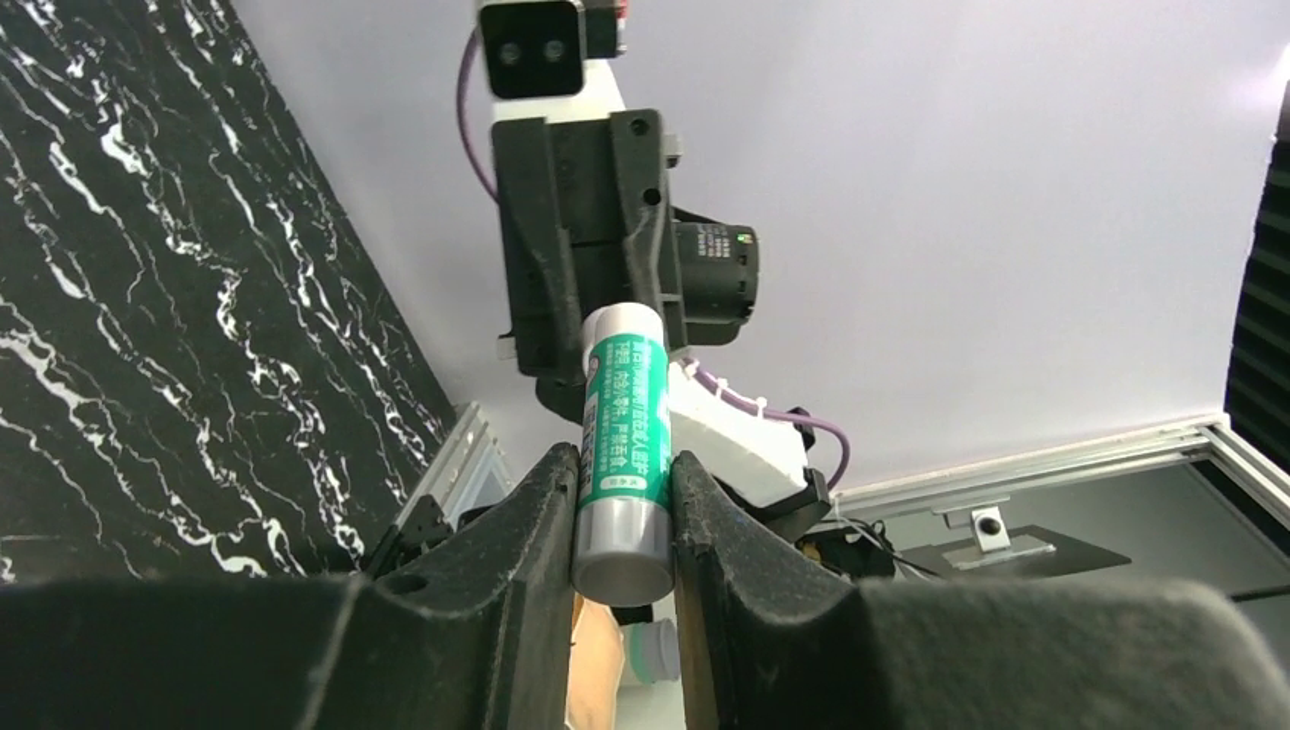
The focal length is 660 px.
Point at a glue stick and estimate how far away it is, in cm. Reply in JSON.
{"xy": [624, 520], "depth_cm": 11.9}
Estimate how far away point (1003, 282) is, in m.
0.747
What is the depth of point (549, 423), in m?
0.938
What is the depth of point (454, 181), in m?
0.774
